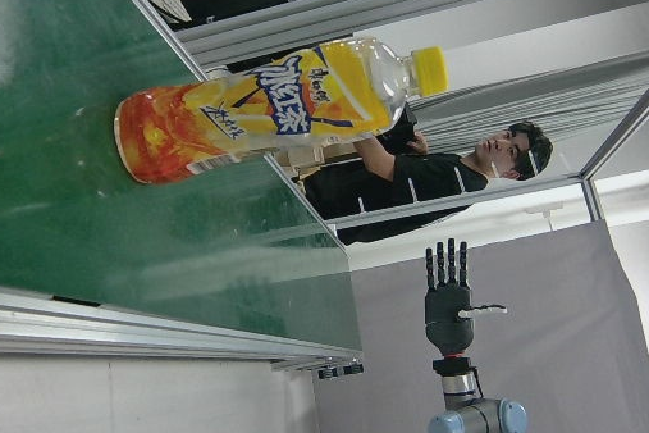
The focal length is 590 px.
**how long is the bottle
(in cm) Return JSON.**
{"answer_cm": 19}

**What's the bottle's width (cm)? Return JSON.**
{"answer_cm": 5}

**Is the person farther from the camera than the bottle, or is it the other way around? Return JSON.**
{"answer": "person"}

